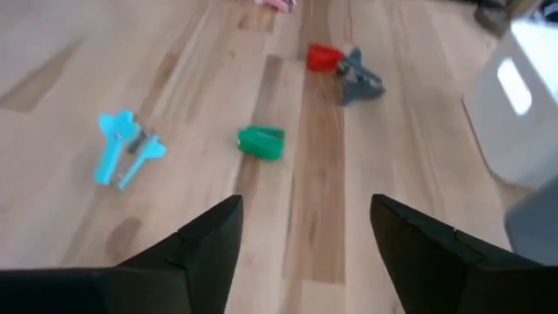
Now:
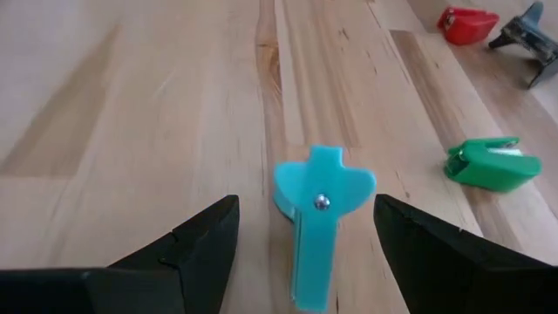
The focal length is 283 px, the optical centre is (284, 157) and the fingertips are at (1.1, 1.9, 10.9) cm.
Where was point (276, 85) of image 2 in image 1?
[164, 82]
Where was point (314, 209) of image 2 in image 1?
[113, 138]
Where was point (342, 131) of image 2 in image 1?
[188, 114]
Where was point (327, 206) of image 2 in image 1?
[119, 138]
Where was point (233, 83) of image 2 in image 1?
[137, 78]
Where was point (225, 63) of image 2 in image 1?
[139, 65]
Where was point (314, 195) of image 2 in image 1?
[115, 132]
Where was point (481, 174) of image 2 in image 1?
[248, 146]
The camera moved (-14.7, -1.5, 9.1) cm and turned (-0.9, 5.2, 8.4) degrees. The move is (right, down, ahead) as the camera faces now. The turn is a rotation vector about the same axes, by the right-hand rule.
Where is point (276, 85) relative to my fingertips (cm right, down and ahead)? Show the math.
Same point in image 1: (164, 82)
Lens distortion: small
Corrected for the turn = (164, 82) rotated by (0.9, -5.2, -8.4) degrees = (121, 95)
Disparity in x = 121 - 276 = -155 px
Pixels from centre = 121 - 284 = -163 px
Depth = (focal length * move right - pixels from centre * move ahead) / disparity = (283 * (-14.7) - (-163) * 9.1) / (-155) = (-4160.1 - (-1483.3)) / (-155) = -2676.8 / (-155) = 17.3 cm
Right of the camera = (x - centre x) * depth / focal length = (276 - 284) * 17.3 / 283 = -0.5 cm
Down from the camera = (y - centre y) * depth / focal length = (85 - 157) * 17.3 / 283 = -4.4 cm
From the fingertips = (right, down, depth) - fingertips = (-0.5, -4.4, 17.3) - (1.1, 1.9, 10.9) = (-1.6, -6.3, 6.4) cm
Between the fingers? no
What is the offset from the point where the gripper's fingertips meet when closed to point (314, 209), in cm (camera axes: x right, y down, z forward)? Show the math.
Same point in image 1: (113, 138)
Lens distortion: small
Corrected for the turn = (113, 138) rotated by (0.9, -5.2, -8.4) degrees = (74, 161)
Disparity in x = 74 - 314 = -240 px
Pixels from centre = 74 - 284 = -210 px
Depth = (focal length * move right - pixels from centre * move ahead) / disparity = (283 * (-14.7) - (-210) * 9.1) / (-240) = (-4160.1 - (-1911)) / (-240) = -2249.1 / (-240) = 9.4 cm
Right of the camera = (x - centre x) * depth / focal length = (314 - 284) * 9.4 / 283 = 1.0 cm
Down from the camera = (y - centre y) * depth / focal length = (209 - 157) * 9.4 / 283 = 1.7 cm
From the fingertips = (right, down, depth) - fingertips = (1.0, 1.7, 9.4) - (1.1, 1.9, 10.9) = (-0.1, -0.2, -1.5) cm
Between the fingers? yes
